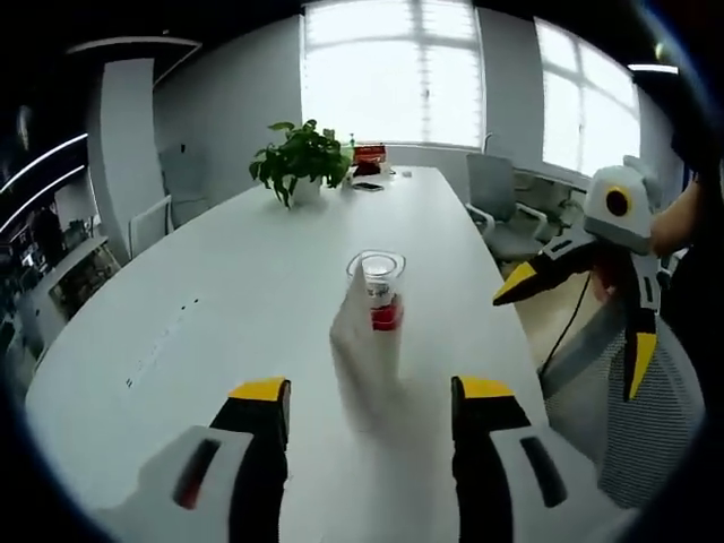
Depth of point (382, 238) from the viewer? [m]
About 0.600 metres.

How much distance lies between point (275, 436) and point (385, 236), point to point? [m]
About 0.565 metres.

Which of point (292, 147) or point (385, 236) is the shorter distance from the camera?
Point (385, 236).

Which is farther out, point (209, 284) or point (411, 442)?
Point (209, 284).

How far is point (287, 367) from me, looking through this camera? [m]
About 0.284 metres.

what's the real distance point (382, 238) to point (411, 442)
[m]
About 0.479 metres.

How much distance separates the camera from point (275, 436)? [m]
About 0.063 metres.

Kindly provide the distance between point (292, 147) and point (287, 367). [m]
About 0.732 metres.

